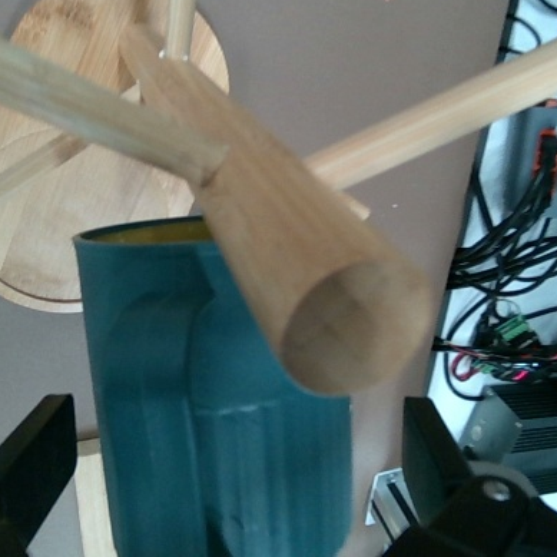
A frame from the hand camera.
<question>Which horizontal direction in the frame should the gripper slide to get away from the thick peg at (292, 249)?</question>
<answer>Left</answer>
<question>Which vertical direction in the frame gets the cup at (212, 400) over to the thick peg at (292, 249)?</question>
<answer>Up</answer>
